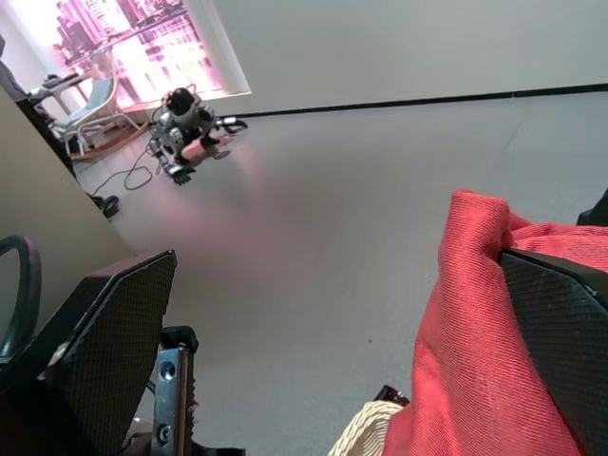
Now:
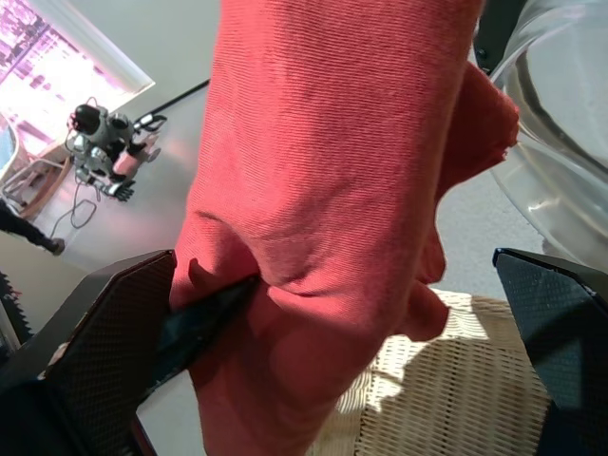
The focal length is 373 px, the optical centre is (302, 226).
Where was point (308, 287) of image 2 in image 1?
out of view
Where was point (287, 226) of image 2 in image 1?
out of view
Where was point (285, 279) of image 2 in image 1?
out of view
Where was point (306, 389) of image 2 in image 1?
out of view
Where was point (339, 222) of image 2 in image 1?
out of view
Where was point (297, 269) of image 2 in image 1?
out of view
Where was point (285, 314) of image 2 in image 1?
out of view
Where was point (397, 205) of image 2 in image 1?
out of view
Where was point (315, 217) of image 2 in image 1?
out of view
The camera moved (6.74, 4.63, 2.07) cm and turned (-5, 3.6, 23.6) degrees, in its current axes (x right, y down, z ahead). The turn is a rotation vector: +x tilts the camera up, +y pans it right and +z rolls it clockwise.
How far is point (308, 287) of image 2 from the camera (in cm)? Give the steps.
Match in image 1: out of view, so can't triangulate
Depth ≈ 8.9 cm
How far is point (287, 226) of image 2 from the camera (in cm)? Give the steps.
Match in image 1: out of view, so can't triangulate
Depth ≈ 8.2 cm
